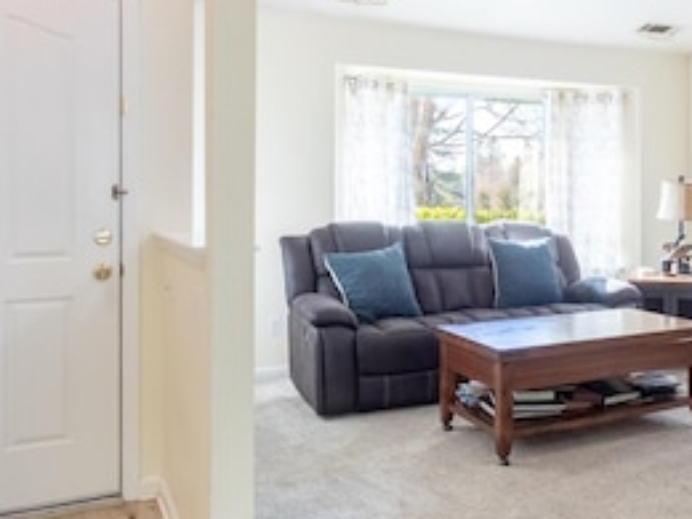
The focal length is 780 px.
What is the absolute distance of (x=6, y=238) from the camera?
3179 millimetres

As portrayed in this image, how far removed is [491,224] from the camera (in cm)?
572

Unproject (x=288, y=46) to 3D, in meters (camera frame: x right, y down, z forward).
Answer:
(-0.34, -1.42, 5.32)

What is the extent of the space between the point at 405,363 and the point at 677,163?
136 inches

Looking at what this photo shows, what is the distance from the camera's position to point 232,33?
2.16m

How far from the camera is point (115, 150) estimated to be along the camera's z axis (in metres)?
3.24

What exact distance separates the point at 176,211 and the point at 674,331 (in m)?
2.34

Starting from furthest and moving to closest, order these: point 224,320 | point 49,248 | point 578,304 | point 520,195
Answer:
point 520,195
point 578,304
point 49,248
point 224,320

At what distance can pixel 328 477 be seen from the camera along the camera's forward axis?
3427 mm

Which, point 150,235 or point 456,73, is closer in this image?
point 150,235

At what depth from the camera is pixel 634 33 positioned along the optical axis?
5.66 metres

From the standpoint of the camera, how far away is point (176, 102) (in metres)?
3.31

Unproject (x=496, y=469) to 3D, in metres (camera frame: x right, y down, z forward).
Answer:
(0.66, 0.90, 3.35)

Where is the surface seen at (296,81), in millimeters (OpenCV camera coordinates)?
(-293, -1195, 5351)

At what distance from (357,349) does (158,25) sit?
1.92m

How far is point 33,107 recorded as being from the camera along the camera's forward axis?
3.17 metres

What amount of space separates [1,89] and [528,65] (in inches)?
152

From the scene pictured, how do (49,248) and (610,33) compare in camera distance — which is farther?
(610,33)

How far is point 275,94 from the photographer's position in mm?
5317

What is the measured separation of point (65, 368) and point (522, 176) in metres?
3.88

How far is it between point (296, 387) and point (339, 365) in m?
0.73

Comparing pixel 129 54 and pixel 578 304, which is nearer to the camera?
pixel 129 54

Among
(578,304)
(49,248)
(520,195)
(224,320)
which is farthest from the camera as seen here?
(520,195)
